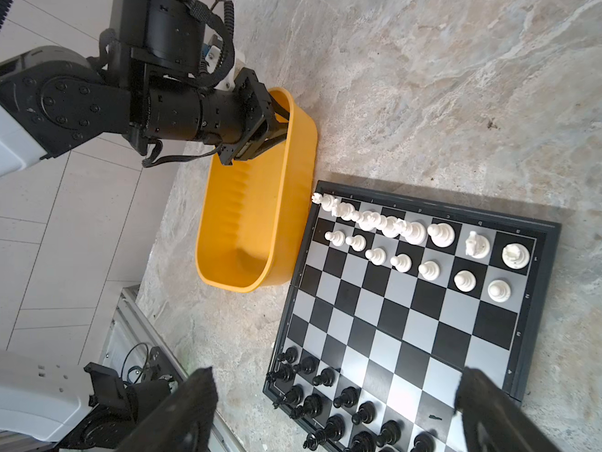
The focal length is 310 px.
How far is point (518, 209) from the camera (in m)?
0.266
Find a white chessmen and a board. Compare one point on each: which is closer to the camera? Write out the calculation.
White chessmen: pixel (516, 255), depth ≈ 23.4 cm
Board: pixel (388, 327), depth ≈ 29.3 cm
Compare the depths: 23.4 < 29.3
Closer to the camera: white chessmen
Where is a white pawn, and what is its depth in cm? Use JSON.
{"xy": [400, 261], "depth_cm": 28.5}
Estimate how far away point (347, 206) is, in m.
0.338
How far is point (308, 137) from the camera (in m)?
0.398
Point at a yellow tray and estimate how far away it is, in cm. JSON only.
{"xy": [257, 194], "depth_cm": 48.2}
